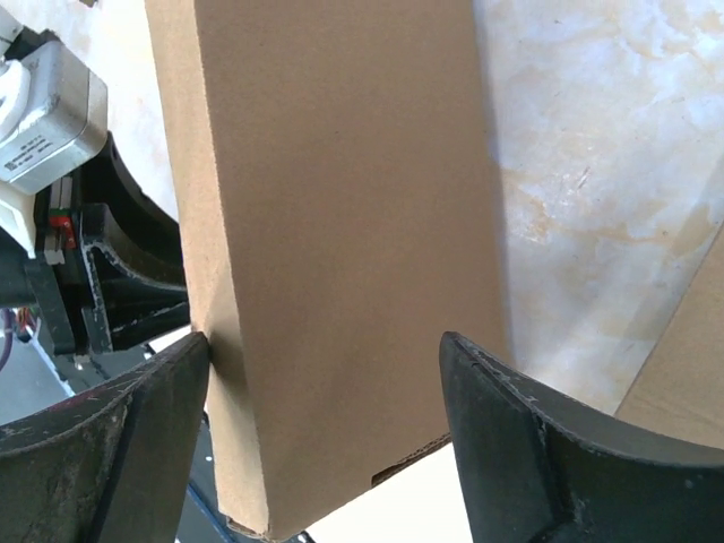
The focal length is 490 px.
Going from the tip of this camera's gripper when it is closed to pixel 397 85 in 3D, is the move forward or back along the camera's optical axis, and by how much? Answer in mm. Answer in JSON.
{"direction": "forward", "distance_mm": 26}

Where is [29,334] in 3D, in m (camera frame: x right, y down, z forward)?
(-0.346, 0.066, 0.488)

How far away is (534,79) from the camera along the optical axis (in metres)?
0.213

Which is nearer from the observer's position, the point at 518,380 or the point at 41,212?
the point at 518,380

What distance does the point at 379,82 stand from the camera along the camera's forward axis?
169 mm

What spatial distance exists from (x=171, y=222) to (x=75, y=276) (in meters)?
0.069

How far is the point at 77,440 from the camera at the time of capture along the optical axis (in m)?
0.070

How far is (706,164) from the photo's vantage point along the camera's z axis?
0.613 feet

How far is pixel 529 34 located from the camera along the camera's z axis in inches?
8.32

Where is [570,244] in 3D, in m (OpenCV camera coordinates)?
(0.090, -0.011, 0.215)

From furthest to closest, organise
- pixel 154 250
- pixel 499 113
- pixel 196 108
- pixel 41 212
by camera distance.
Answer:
pixel 154 250
pixel 499 113
pixel 41 212
pixel 196 108

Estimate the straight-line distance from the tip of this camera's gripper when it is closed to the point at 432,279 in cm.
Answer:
5.7

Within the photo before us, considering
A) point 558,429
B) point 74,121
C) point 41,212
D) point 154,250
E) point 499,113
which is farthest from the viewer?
point 154,250

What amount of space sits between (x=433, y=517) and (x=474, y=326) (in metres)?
0.129

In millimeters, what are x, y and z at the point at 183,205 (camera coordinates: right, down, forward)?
(-54, -20, 146)

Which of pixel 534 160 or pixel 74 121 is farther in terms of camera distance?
pixel 534 160

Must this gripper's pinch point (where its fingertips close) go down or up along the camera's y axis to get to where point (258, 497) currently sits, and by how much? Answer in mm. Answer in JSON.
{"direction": "down", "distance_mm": 43}

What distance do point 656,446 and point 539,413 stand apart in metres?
0.020

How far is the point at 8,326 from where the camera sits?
1.652 ft

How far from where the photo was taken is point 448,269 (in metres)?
0.194

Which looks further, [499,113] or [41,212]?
[499,113]

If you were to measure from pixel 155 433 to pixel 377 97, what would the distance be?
0.410 ft

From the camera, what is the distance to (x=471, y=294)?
0.206m

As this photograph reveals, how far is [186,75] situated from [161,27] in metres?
0.020

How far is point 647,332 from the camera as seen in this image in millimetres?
204

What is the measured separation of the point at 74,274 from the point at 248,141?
0.130 metres

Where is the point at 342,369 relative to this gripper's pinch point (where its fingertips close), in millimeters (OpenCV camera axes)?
(5, 10, 7)
